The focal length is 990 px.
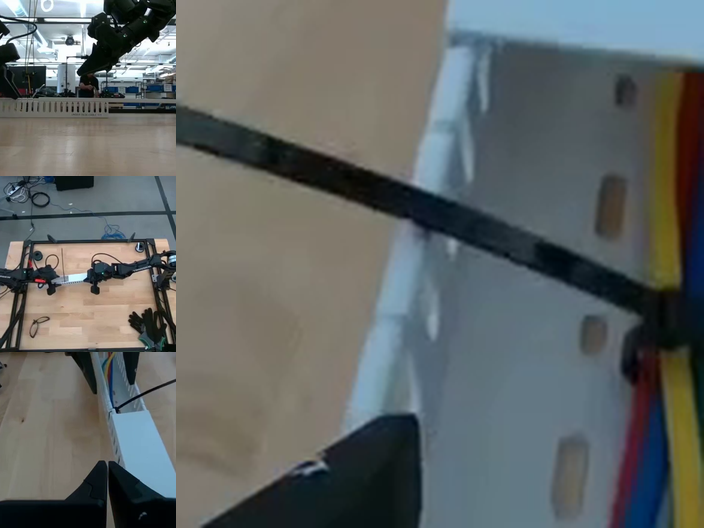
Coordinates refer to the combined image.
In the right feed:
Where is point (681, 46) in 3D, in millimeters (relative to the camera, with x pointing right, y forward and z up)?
(30, 119, 27)

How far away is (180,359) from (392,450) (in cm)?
8.9

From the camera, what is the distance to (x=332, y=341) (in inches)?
6.82

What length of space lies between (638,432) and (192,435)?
74 millimetres

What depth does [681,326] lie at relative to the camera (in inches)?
5.58

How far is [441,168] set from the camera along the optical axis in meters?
0.122

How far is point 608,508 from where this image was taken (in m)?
0.144

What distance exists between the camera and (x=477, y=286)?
0.505ft

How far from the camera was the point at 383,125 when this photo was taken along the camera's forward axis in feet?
0.629

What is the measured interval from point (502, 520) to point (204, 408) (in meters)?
0.057

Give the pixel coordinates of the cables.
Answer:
[687, 523]

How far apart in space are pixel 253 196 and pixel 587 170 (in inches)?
2.55

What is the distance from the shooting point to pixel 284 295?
17.8 cm

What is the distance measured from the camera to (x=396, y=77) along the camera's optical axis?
19.6 centimetres

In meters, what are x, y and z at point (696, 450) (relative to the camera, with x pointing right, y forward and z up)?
(0.037, 0.136, -0.027)
